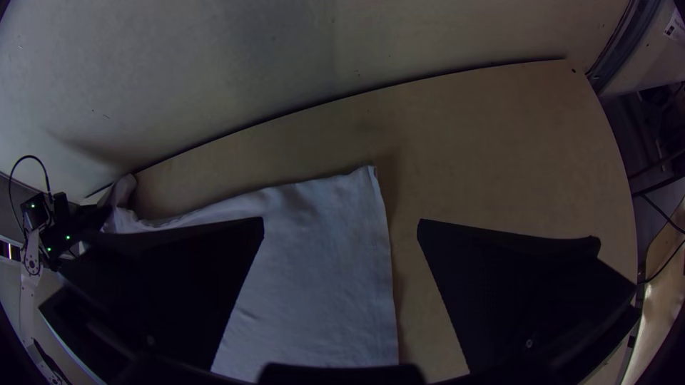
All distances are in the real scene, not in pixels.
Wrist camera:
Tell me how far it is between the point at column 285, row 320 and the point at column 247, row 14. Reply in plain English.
It comes to 27.3 cm.
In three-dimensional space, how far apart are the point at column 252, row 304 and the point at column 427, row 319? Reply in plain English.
It comes to 17.0 cm.
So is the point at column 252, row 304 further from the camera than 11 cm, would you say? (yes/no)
yes
